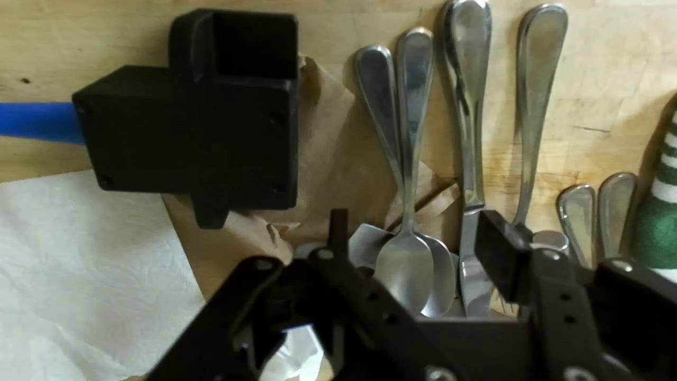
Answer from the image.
<question>Length of the straight line joining the grained wooden tabletop at (613, 74) and the spoon at (406, 249)?
[A] 30 mm
[B] 146 mm
[C] 67 mm
[D] 14 mm</question>
<answer>B</answer>
<question>Figure out whether the grained wooden tabletop at (613, 74) or the surface at (88, 300) is nearer the camera.
[A] the surface at (88, 300)
[B] the grained wooden tabletop at (613, 74)</question>
<answer>B</answer>
<question>Where along the depth axis is the surface at (20, 292), counting from the camera?
[A] 250 mm
[B] 125 mm</question>
<answer>A</answer>
<question>Which is nearer to us in this shot, the surface at (368, 247) or the surface at (143, 347)?
[A] the surface at (143, 347)
[B] the surface at (368, 247)</question>
<answer>B</answer>
<question>Distance between the surface at (20, 292) and the surface at (143, 347) please
[A] 139 mm
[B] 84 mm</question>
<answer>B</answer>
